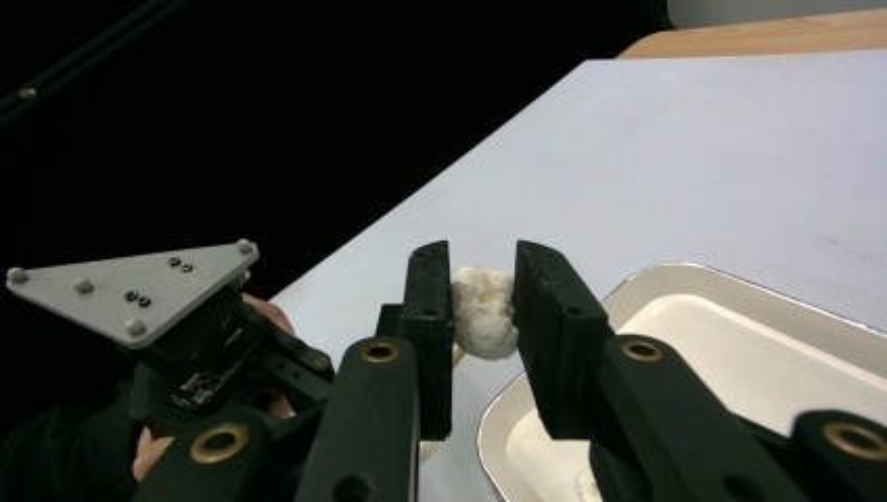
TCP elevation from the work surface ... 13.9 cm
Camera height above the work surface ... 20.3 cm
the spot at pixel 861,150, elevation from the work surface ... 0.0 cm
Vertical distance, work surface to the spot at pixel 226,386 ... 10.7 cm
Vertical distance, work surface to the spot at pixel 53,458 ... 8.3 cm
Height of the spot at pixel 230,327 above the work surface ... 12.6 cm
